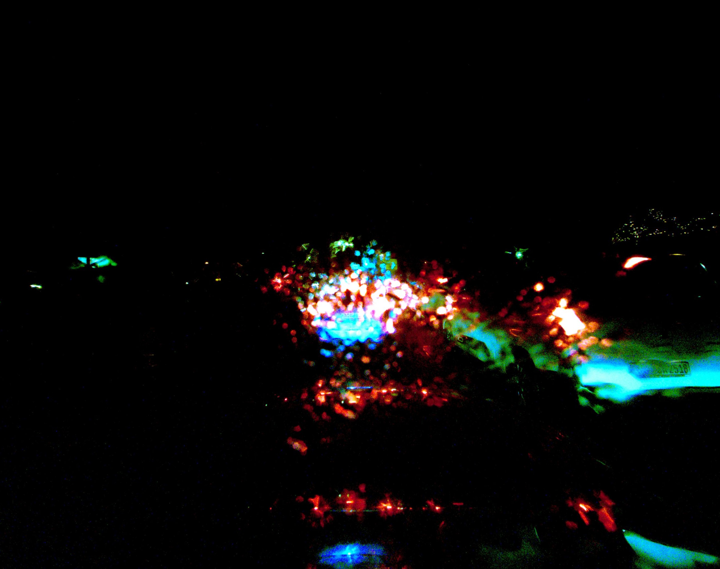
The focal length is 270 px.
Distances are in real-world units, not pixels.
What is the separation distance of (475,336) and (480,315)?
374mm

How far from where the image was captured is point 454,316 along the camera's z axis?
5.77 m

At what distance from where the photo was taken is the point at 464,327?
16.7ft

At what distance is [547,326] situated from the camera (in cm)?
279

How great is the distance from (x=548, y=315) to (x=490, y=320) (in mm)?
1209

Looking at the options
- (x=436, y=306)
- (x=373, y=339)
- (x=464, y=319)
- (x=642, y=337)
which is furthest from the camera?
(x=436, y=306)

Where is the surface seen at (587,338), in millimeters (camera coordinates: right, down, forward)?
(2174, 539, 2636)

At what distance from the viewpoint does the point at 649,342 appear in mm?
2571

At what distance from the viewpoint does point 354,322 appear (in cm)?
570

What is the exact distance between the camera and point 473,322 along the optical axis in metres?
4.64

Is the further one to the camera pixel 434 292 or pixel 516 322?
pixel 434 292

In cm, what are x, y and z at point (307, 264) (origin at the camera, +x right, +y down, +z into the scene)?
(-331, -106, 1539)

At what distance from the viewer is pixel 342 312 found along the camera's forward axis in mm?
5718

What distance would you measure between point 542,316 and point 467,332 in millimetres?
2094

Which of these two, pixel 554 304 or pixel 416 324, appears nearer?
pixel 554 304

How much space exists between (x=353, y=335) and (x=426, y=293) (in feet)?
16.5

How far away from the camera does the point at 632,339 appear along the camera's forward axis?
2577mm

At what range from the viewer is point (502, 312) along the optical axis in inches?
145

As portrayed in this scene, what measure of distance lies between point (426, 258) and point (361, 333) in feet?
144

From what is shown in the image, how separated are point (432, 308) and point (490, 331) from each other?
586cm

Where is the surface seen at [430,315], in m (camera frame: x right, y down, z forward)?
(2.41, 1.18, 9.85)

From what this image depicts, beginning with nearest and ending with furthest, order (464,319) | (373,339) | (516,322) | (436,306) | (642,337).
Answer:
1. (642,337)
2. (516,322)
3. (464,319)
4. (373,339)
5. (436,306)

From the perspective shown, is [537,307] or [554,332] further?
[537,307]
